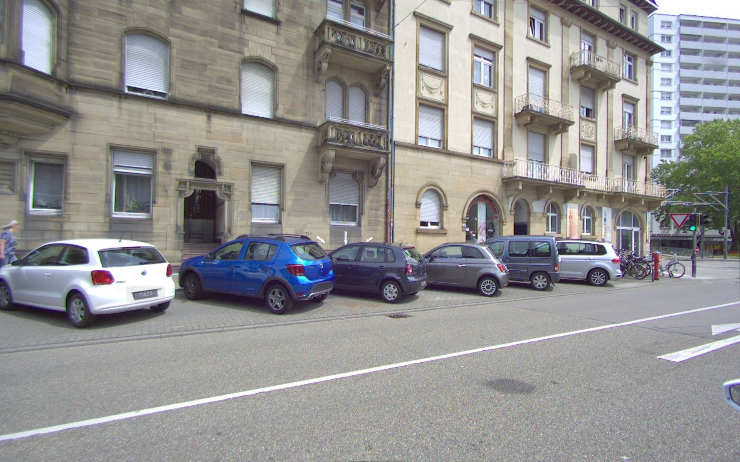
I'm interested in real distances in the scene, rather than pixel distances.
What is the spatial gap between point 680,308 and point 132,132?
15.8m

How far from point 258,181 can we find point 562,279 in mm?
12132

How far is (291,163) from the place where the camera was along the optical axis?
14436 mm

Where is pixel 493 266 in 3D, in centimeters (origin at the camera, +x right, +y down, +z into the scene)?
(356, 95, 1120)

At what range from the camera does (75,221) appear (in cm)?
1117

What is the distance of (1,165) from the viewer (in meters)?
10.5

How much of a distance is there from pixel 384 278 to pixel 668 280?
1307 cm

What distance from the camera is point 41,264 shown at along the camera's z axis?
701 centimetres

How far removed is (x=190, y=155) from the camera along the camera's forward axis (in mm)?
12879

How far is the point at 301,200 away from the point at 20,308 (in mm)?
8731

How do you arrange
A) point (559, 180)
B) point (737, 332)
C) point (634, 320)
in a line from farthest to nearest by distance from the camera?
point (559, 180) > point (634, 320) > point (737, 332)

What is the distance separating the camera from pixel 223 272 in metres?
8.68

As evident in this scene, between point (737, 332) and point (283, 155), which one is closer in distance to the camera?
point (737, 332)

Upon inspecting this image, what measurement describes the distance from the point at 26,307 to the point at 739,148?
79.4m

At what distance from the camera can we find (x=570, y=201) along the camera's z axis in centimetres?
2358

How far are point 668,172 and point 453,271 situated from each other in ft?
244

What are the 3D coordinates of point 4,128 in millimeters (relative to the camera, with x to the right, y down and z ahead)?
(-9836, -2713, 10119)

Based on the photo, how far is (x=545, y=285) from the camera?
13199mm

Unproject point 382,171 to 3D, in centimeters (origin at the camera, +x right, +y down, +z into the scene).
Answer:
(41, -260, 1660)

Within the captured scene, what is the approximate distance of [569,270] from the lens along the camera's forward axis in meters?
14.5

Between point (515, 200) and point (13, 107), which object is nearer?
point (13, 107)

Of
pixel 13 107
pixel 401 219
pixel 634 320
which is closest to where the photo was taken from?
pixel 634 320

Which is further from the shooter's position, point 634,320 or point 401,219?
point 401,219
